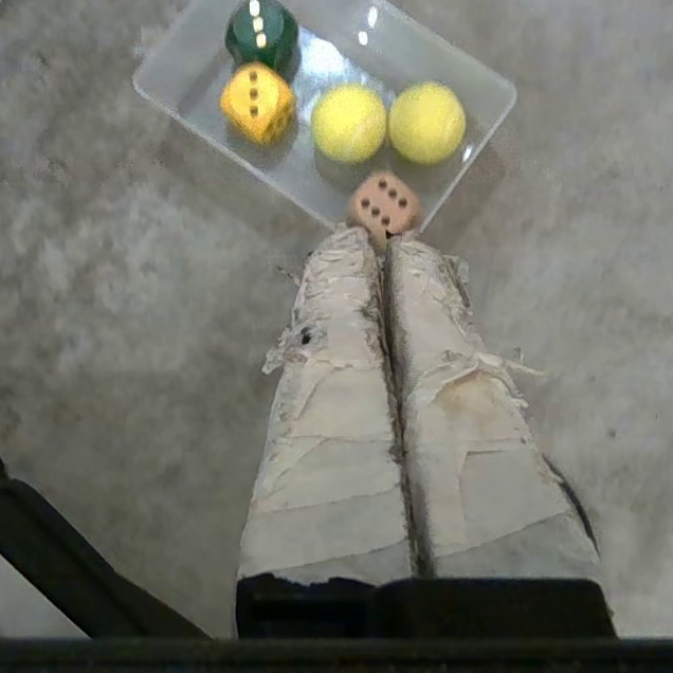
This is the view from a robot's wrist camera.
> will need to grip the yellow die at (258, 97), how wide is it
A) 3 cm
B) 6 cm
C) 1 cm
B
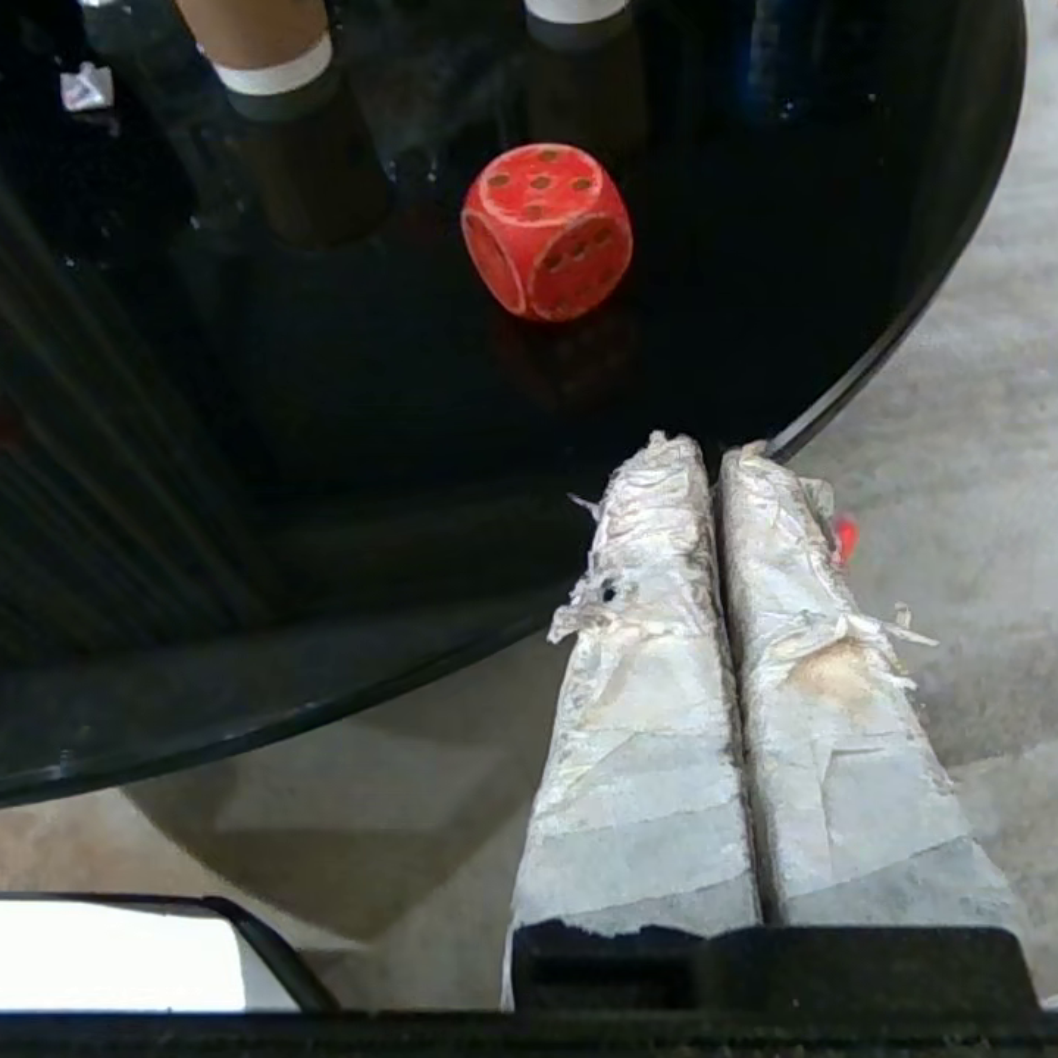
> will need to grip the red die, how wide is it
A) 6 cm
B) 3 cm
A
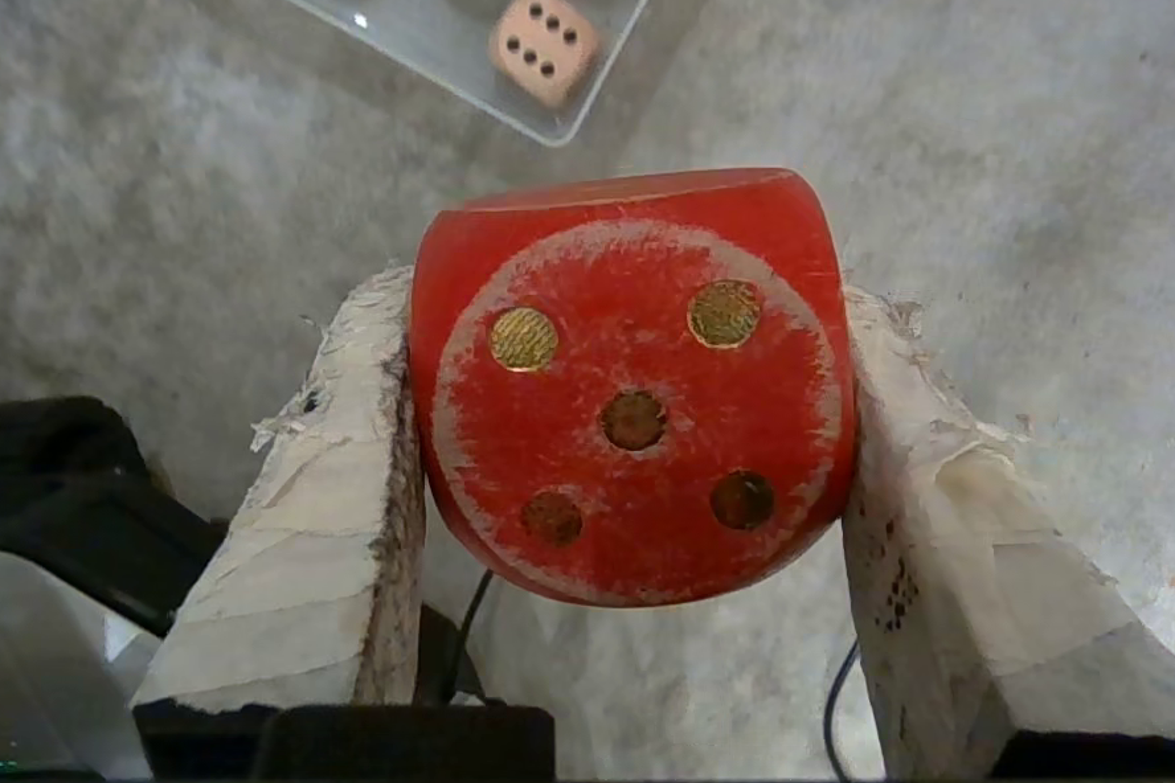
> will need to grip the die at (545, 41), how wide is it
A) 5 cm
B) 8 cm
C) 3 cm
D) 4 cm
A
